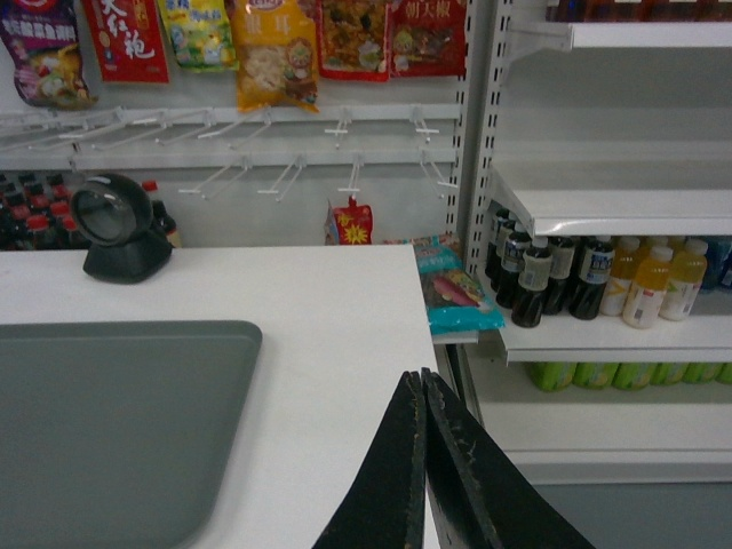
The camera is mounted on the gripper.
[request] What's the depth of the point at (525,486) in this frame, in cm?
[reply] Roughly 6.8 centimeters from the viewpoint.
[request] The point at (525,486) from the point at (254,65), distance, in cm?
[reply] About 97.8 centimeters, straight-line.
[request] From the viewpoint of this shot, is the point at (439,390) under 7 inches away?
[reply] Yes.
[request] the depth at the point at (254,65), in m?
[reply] Roughly 0.895 meters from the viewpoint.
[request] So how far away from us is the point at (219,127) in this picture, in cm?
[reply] 99.2 centimeters or so.
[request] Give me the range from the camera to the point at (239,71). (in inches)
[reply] It's 35.9 inches away.
